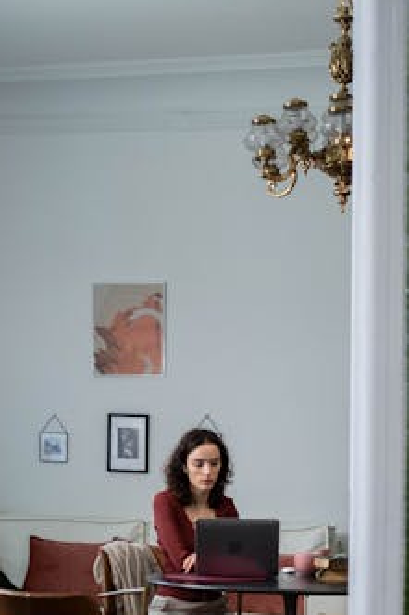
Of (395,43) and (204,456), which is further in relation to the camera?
(204,456)

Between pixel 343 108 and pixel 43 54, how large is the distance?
2087 mm

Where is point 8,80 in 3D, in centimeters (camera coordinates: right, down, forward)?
(-99, -114, 746)

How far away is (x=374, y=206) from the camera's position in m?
3.48

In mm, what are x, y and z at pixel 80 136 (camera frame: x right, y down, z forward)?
(-643, -881, 7624)

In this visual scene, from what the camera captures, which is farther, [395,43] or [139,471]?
[139,471]

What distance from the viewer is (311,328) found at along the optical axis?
287 inches

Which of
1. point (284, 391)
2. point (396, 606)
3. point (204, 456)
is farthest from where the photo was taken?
point (284, 391)

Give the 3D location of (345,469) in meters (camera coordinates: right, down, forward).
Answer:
(0.69, 0.79, 7.13)

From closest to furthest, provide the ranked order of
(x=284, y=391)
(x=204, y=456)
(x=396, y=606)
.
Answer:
(x=396, y=606), (x=204, y=456), (x=284, y=391)

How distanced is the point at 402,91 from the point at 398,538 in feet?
3.45

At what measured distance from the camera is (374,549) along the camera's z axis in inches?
134

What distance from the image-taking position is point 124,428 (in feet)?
24.5

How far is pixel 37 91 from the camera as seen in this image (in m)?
7.54

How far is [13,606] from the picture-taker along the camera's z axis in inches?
168

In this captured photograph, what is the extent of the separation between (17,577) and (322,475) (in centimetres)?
161

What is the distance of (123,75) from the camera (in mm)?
7495

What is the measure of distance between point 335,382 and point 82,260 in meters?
1.48

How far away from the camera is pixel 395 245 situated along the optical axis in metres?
3.48

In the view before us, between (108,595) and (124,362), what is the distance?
2081 millimetres

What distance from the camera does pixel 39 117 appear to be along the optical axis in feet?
24.8

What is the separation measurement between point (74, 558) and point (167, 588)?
1447mm

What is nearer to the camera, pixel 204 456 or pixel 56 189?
pixel 204 456
